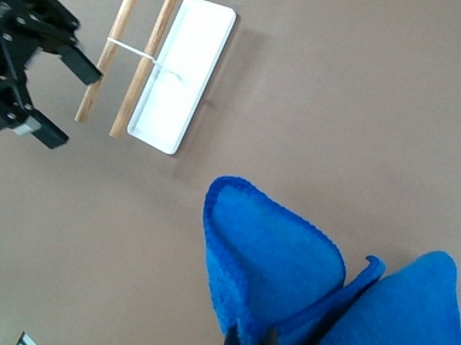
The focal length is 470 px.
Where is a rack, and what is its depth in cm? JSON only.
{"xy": [179, 57], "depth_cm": 74.4}
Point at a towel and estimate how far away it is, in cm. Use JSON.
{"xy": [378, 316], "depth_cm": 20.4}
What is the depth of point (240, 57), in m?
0.70
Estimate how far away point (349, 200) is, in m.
0.59
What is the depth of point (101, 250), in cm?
75.9
